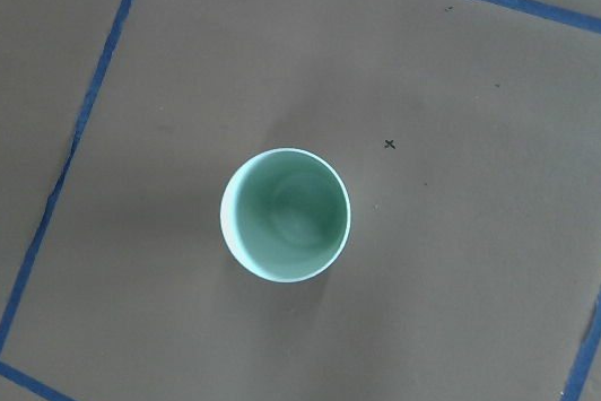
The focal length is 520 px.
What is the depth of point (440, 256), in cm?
36.3
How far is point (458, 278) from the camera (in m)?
0.360
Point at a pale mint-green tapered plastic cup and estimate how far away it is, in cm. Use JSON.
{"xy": [285, 202], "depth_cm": 38.3}
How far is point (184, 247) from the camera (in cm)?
39.7
